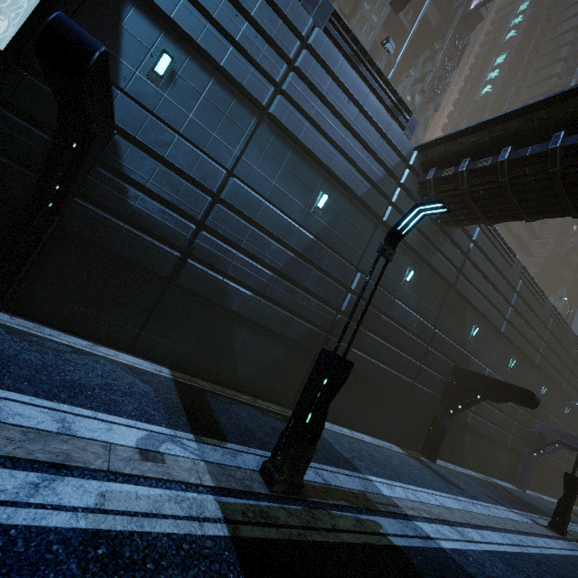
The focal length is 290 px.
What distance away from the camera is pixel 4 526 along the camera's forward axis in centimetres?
238

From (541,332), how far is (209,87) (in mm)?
24933

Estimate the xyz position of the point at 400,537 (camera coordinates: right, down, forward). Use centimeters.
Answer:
(208, 464, 539)

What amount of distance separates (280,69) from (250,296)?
718 cm

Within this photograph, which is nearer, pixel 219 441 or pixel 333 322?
pixel 219 441

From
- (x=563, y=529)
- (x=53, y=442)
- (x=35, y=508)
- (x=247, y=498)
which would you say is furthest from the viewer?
(x=563, y=529)

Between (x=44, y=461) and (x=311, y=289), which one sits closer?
(x=44, y=461)

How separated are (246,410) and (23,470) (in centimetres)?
564

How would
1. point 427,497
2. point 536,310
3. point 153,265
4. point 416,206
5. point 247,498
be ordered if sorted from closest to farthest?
point 247,498 < point 416,206 < point 153,265 < point 427,497 < point 536,310

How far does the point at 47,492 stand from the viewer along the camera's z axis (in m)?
2.85

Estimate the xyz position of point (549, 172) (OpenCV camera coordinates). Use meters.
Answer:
(7.84, -3.52, 8.70)

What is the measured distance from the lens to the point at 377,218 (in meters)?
11.9

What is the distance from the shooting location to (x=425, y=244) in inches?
523

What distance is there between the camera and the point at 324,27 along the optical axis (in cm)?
1012

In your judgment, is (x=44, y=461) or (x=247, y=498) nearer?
(x=44, y=461)

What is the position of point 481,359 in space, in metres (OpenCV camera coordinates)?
(11.45, 4.21, 17.16)

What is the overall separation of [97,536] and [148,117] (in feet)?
27.7

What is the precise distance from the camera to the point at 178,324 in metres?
8.57

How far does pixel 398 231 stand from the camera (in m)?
5.64

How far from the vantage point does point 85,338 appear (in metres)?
7.55

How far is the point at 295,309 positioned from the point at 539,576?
8.98 m

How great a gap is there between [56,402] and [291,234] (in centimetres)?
747

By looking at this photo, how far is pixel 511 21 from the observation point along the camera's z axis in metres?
50.5
